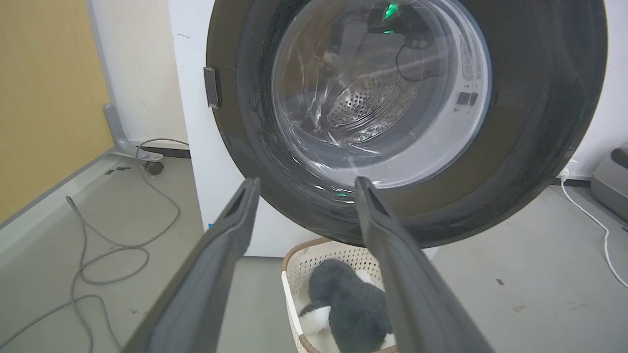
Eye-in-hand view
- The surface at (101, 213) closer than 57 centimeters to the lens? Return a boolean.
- False
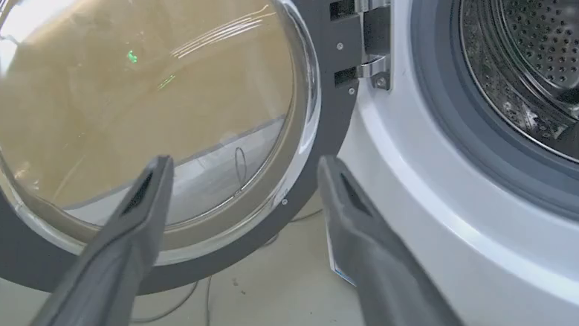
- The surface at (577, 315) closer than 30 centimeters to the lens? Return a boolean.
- False
